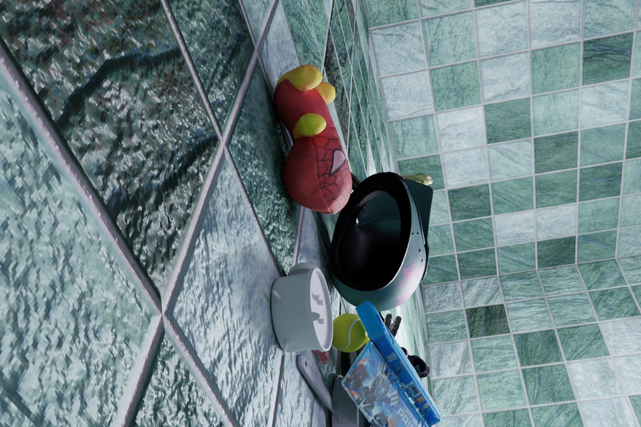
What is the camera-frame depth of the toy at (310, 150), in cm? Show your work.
Edges: (295, 67), (324, 213)
Real size across the line of sight ≈ 22.2 cm
Apparent size = √((324 - 295)² + (213 - 67)²) = 149 px
Focal length ≈ 600 px
Distance = focal length × real size / apparent size = 600 × 22.2 / 149 = 89.4 cm
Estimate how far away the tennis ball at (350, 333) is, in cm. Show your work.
Edges: (350, 313), (350, 352)
Real size across the line of sight ≈ 6.7 cm
Apparent size = 352 - 313 = 39 px
Distance = focal length × real size / apparent size = 600 × 6.7 / 39 = 103.1 cm
